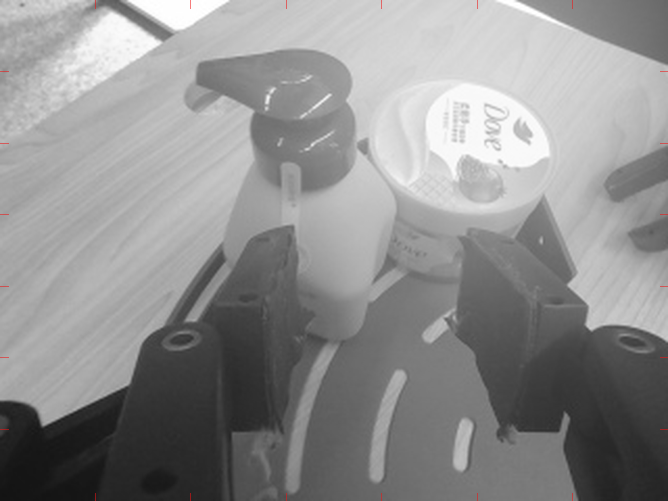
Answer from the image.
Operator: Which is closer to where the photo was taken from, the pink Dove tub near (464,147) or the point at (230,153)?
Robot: the pink Dove tub near (464,147)
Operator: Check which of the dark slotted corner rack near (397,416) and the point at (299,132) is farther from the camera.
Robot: the dark slotted corner rack near (397,416)
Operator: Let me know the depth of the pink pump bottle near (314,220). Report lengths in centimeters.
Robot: 17.0 cm
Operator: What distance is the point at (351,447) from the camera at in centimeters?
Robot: 22.3 cm
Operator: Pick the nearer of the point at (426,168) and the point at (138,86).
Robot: the point at (426,168)
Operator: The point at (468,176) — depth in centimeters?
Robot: 21.9 cm
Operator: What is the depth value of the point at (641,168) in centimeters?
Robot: 27.5 cm
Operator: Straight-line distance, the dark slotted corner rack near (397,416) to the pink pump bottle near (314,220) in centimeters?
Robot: 12.0 cm
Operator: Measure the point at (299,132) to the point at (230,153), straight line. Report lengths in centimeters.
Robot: 19.0 cm
